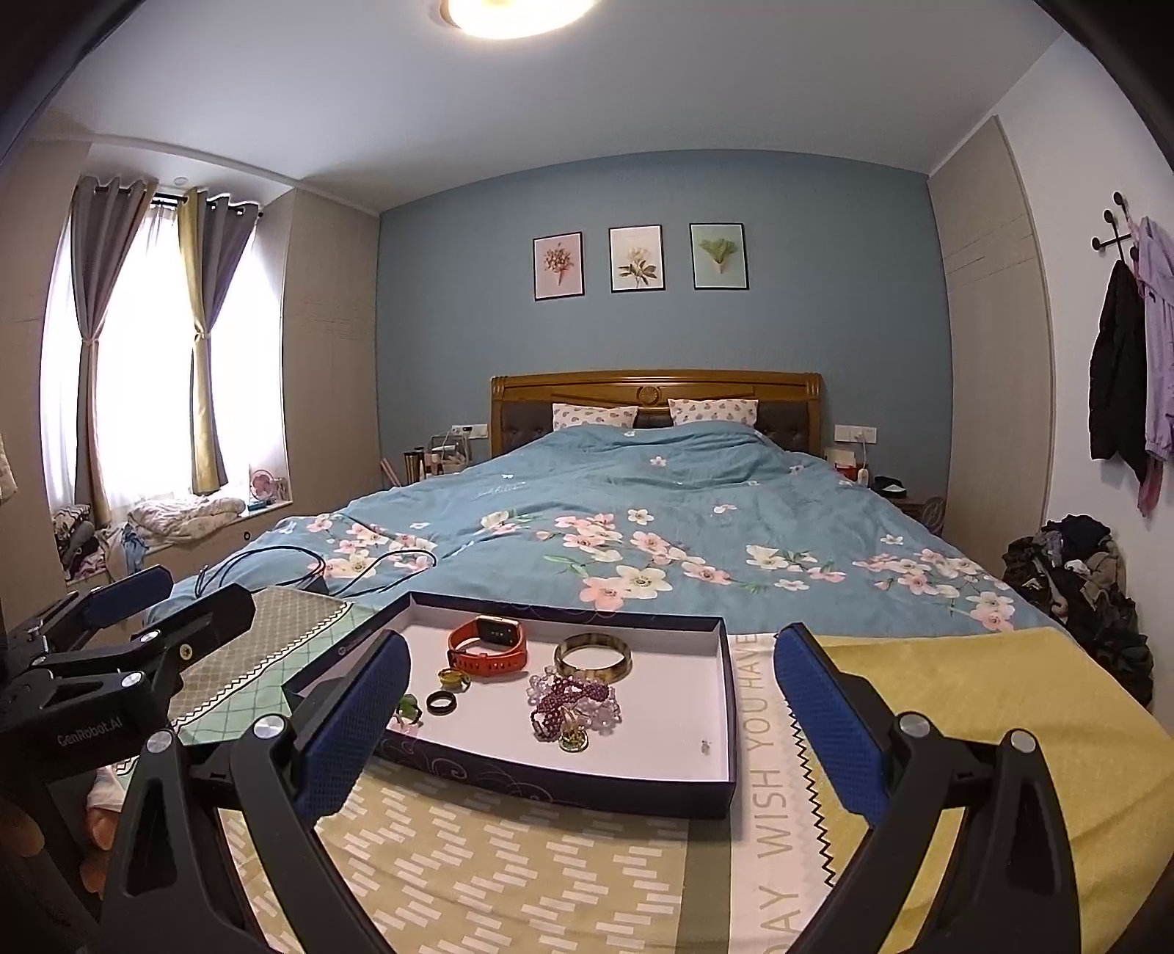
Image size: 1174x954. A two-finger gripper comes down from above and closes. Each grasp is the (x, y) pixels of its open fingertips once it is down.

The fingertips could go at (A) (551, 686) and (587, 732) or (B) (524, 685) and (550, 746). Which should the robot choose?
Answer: A

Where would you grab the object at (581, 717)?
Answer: [[519, 719], [615, 696]]

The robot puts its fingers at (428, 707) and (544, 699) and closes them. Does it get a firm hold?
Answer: No

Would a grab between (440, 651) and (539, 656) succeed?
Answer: Yes

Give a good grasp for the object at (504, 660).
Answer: [[437, 663], [539, 651]]

